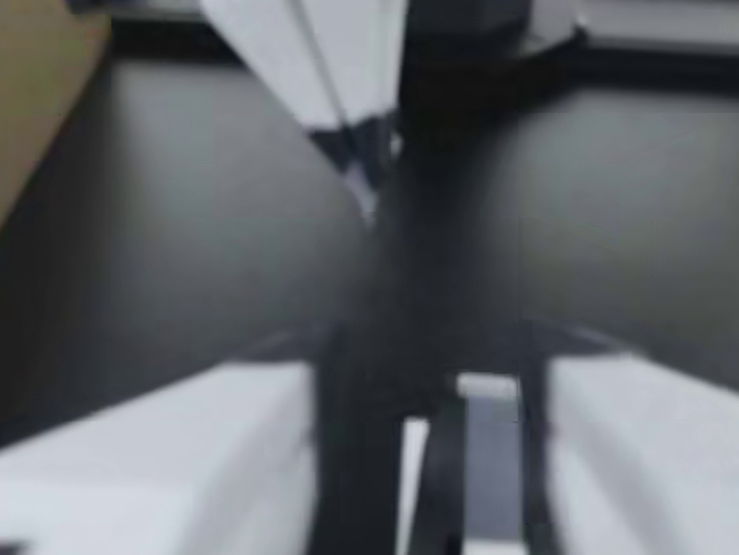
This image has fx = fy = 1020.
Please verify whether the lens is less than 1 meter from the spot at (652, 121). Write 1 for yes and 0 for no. 1
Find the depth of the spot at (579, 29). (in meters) 0.675 meters
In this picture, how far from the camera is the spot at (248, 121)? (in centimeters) 61.9 centimeters
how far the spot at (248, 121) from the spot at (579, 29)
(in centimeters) 23.2 centimeters
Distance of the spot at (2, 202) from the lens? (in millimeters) 534 millimeters
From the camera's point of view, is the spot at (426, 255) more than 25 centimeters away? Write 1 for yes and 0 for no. 1
